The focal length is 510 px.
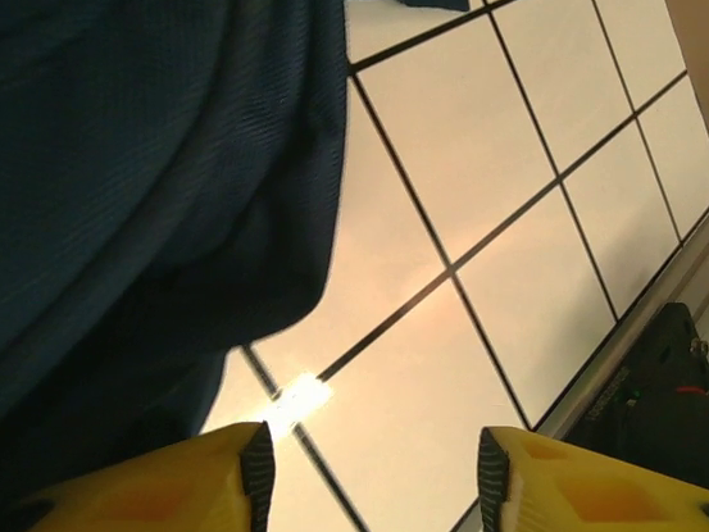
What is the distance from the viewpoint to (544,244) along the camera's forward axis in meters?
0.276

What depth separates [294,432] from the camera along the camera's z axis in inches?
7.58

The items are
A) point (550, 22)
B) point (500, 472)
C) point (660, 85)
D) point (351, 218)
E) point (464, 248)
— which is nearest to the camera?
point (500, 472)

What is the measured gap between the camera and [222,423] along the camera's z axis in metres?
0.178

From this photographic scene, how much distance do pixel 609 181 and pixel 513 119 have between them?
91mm

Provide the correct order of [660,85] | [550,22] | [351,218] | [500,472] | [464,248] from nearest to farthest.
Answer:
[500,472]
[351,218]
[464,248]
[550,22]
[660,85]

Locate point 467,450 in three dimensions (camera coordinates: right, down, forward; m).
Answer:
(0.053, 0.087, 0.238)

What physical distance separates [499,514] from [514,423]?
7.28 inches

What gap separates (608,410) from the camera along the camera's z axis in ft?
0.913

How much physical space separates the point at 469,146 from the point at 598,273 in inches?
4.78

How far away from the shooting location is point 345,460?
0.203m

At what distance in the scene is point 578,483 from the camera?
7.0 centimetres

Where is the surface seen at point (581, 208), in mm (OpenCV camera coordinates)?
(134, -34, 295)

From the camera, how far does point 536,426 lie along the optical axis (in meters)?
0.265

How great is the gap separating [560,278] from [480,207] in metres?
0.071

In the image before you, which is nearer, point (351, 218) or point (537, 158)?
point (351, 218)

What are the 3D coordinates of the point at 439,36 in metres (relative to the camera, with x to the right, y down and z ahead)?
(0.041, -0.111, 0.243)

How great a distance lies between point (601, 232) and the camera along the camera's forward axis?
1.001ft

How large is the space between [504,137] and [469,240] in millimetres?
62

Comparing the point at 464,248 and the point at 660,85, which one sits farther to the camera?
the point at 660,85

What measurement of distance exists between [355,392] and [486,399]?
76 mm

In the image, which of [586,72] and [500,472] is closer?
[500,472]

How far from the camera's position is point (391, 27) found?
0.749ft
